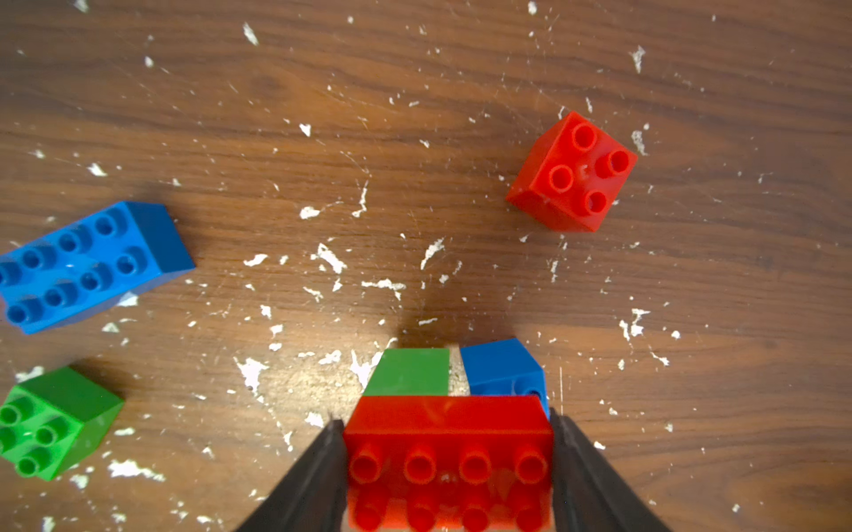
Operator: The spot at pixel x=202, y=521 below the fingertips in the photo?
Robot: yes
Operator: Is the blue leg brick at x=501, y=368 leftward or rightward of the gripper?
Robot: right
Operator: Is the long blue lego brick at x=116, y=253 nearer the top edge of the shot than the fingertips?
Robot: yes
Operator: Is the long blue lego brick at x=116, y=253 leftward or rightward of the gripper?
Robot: left
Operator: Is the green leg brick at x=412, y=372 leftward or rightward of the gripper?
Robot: left
